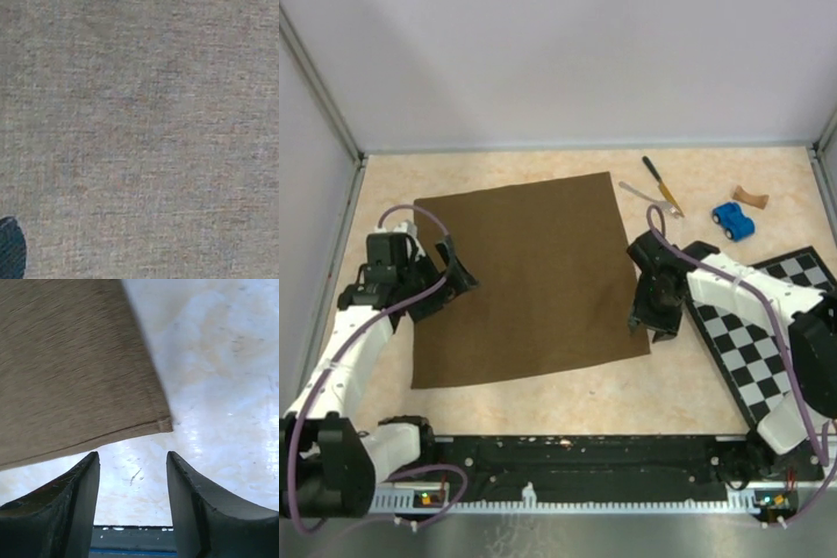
What's the camera's distance to the cloth seen at column 160, row 56? A rough figure will do.
Answer: 25 cm
Estimate how far the cloth seen at column 160, row 56 lies from the spot at pixel column 89, row 102 in the physical scene. A rough figure will do.
Answer: 3 cm
depth of the spot at pixel column 196, row 88
A rough figure will do.
Answer: 26 cm
The spot at pixel column 132, row 176 is how far from the camera? A rough figure will do.
Answer: 26 cm
What is the distance between the camera and the spot at pixel column 100, row 179? A rough figure will do.
Answer: 25 cm
Let me check the distance from the spot at pixel column 132, row 176 to the spot at pixel column 4, row 129. A rough figure will do.
Answer: 6 cm
